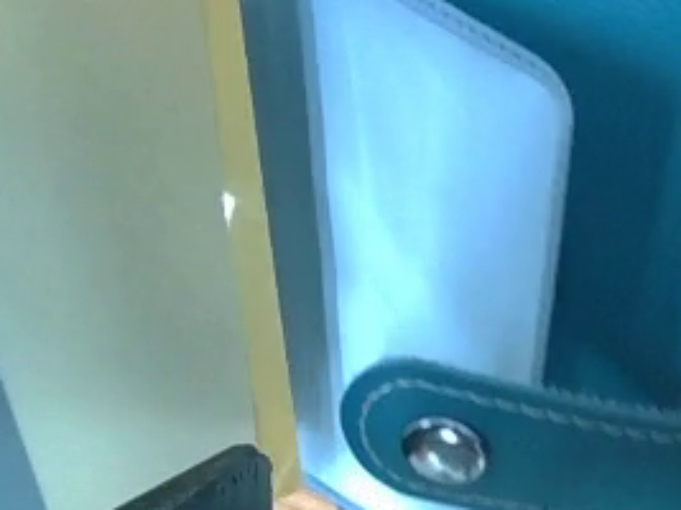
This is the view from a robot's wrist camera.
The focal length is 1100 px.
- depth of the spot at 235,340
(in inches) Digits only.
= 5.8
- Between the spot at 368,396 and the spot at 24,299, which is further from where the shot was taken?
= spot at 24,299
- distance from camera to the spot at 184,31 (inches)? Digits only.
= 5.1
